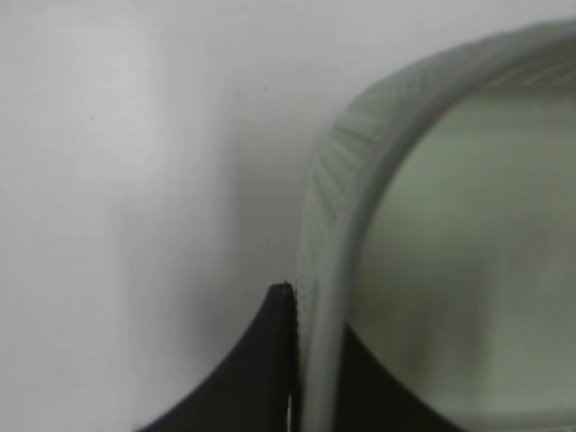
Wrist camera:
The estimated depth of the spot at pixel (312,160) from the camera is 22.2 centimeters.
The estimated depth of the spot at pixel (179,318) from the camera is 22.4 centimeters.
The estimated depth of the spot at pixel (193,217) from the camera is 21.3 centimeters.
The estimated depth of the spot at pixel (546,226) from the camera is 20.5 centimeters.
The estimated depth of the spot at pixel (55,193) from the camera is 19.7 centimeters.
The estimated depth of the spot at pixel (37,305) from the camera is 20.6 centimeters.
